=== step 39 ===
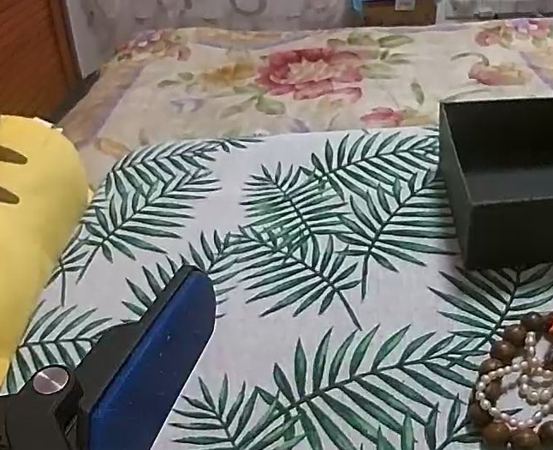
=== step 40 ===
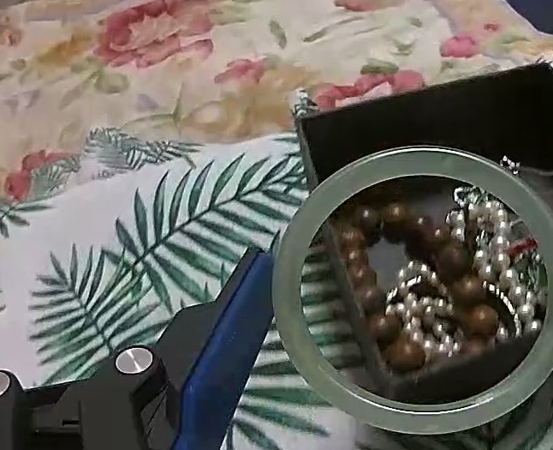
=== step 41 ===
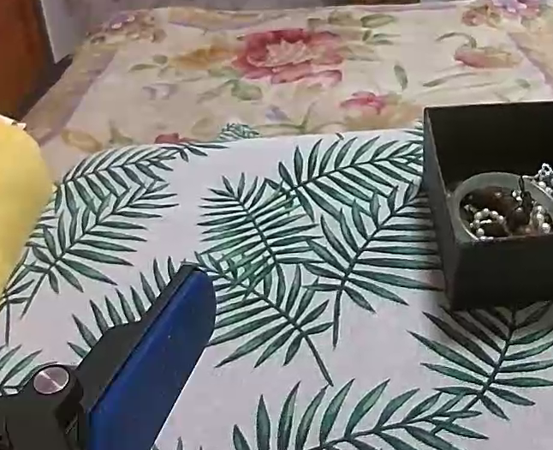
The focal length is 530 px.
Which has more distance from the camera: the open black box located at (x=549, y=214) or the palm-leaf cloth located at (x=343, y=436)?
open black box
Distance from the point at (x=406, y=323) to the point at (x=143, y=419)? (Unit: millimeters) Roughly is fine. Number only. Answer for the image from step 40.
140
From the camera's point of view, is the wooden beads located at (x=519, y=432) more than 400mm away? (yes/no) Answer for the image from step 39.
no
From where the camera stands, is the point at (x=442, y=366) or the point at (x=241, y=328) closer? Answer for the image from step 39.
point at (x=442, y=366)
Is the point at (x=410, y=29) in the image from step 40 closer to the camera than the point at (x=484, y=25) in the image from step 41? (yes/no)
yes
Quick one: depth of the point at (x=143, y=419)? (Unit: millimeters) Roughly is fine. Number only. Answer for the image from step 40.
80
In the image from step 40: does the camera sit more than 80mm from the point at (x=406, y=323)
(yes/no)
yes
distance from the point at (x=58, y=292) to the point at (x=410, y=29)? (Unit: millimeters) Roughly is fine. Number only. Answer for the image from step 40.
822
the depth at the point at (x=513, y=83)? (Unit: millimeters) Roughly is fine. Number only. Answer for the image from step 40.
223
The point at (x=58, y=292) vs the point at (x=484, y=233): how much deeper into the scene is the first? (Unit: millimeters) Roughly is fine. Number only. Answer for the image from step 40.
54
